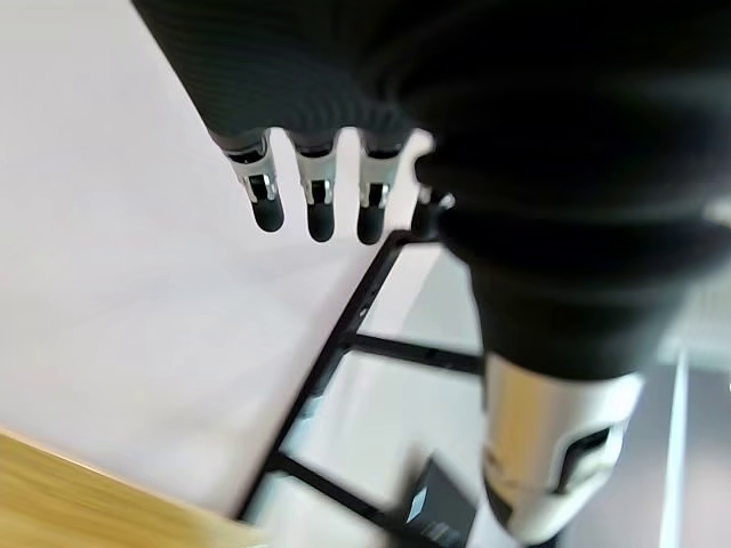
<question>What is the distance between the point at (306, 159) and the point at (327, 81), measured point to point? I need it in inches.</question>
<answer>Going straight from the point at (306, 159) to the point at (327, 81) covers 2.5 inches.</answer>
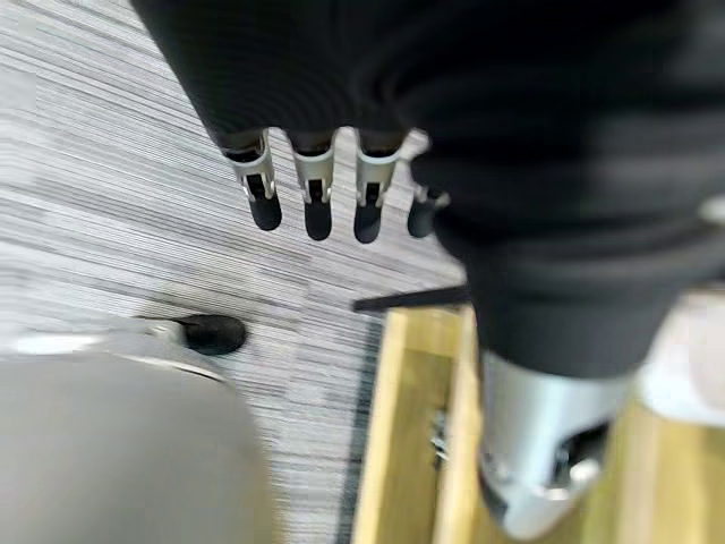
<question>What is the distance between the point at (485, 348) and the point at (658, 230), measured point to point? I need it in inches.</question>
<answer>Going straight from the point at (485, 348) to the point at (658, 230) covers 1.3 inches.</answer>
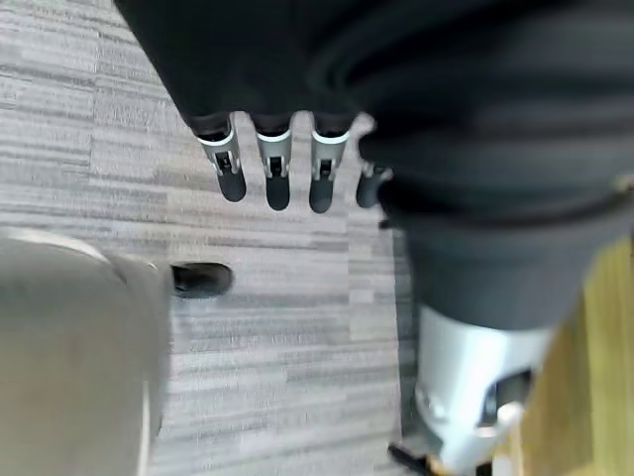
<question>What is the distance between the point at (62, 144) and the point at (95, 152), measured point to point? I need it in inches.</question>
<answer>Going straight from the point at (62, 144) to the point at (95, 152) covers 1.9 inches.</answer>
